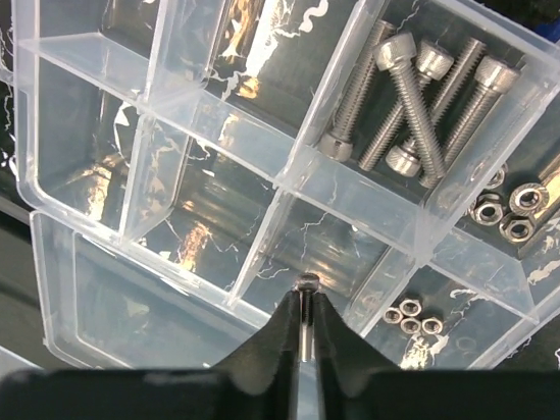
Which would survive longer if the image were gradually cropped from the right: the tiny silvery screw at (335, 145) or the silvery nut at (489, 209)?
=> the tiny silvery screw
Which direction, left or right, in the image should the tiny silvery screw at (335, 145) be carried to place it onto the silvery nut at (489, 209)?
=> right
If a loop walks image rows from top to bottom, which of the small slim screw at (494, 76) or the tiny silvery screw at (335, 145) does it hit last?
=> the tiny silvery screw
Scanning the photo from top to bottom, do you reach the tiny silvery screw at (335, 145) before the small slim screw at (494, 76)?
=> no
